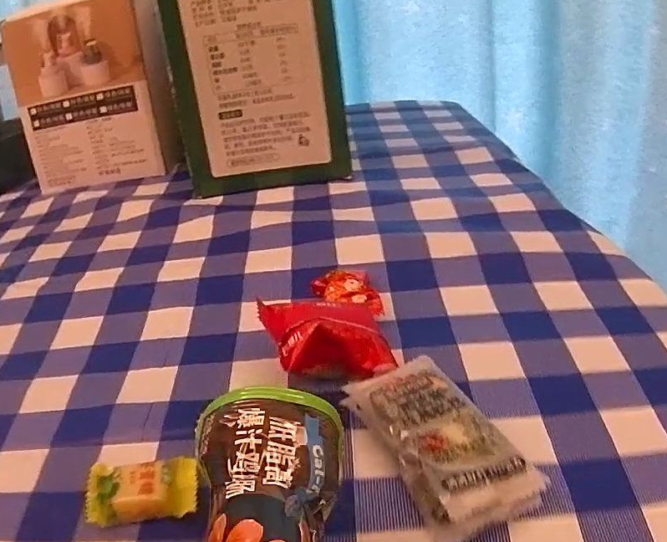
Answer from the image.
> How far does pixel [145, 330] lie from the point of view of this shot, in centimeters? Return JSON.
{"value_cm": 33.9}
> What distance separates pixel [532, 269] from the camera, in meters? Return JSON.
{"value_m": 0.364}
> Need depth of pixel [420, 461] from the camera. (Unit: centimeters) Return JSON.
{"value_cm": 21.4}
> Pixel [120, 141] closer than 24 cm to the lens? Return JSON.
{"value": false}
